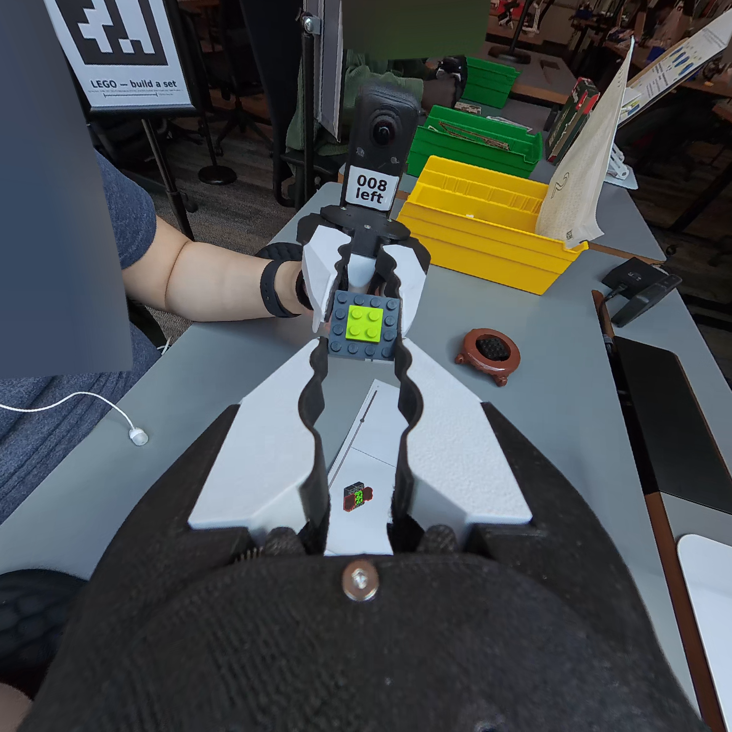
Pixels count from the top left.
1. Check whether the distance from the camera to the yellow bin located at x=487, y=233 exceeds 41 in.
no
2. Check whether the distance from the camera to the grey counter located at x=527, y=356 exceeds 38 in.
no
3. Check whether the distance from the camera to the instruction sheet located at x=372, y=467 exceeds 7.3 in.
yes
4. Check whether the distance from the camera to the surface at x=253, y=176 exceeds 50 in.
yes
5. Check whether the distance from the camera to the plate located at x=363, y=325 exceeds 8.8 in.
no
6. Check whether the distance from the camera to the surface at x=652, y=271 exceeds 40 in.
no
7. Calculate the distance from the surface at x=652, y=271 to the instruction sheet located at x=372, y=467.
25.9 in
